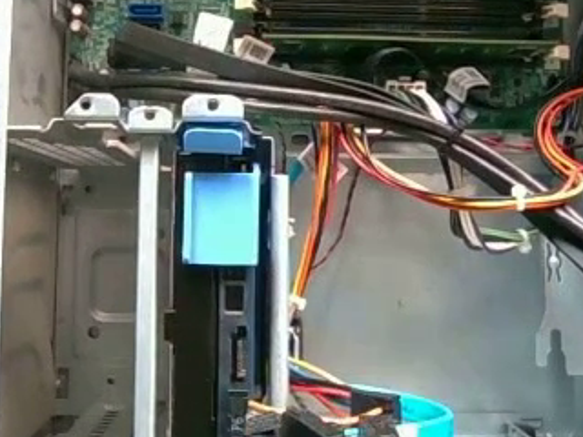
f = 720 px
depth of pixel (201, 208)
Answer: 8.0 inches
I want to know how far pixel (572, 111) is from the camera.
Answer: 13.4 inches
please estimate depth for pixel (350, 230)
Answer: 14.4 inches
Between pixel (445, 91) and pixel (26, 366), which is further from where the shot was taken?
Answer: pixel (445, 91)
